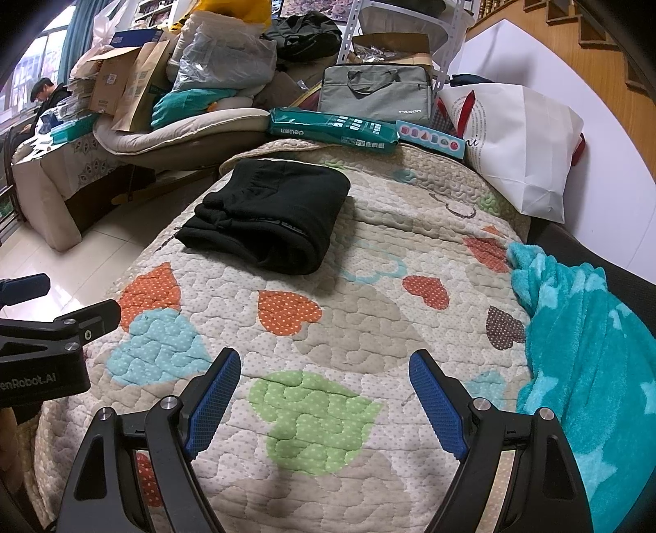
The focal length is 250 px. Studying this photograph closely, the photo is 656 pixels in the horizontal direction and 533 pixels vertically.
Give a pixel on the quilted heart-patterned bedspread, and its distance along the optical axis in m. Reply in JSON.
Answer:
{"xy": [328, 328], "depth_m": 0.225}

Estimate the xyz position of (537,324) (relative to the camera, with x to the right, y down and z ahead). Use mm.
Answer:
(253, 49, 218)

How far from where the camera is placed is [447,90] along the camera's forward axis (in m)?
0.49

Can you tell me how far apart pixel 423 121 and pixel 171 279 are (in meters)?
0.74

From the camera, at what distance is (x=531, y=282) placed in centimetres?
26.5

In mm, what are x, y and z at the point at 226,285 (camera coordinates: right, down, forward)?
(-95, 3, 233)

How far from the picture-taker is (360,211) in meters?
0.37

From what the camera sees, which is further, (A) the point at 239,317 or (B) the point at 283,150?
(B) the point at 283,150

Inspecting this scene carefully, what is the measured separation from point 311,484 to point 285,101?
96.4 centimetres

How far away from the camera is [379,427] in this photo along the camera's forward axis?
0.16 metres

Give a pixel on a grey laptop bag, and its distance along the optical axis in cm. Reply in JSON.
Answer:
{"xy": [373, 94], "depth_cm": 63.9}

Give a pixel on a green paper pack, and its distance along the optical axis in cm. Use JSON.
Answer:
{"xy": [332, 127], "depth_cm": 51.3}

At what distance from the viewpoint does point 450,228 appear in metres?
0.37

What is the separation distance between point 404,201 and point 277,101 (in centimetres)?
62.1

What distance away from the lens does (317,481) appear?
0.407 ft

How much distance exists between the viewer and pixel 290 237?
22.6 cm

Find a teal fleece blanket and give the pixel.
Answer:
(582,349)

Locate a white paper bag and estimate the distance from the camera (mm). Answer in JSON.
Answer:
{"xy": [521, 148], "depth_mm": 381}

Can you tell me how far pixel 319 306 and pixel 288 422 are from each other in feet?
0.38

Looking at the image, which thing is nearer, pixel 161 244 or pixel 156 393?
pixel 156 393

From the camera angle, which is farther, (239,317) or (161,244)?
(161,244)

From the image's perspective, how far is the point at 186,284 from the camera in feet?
0.73
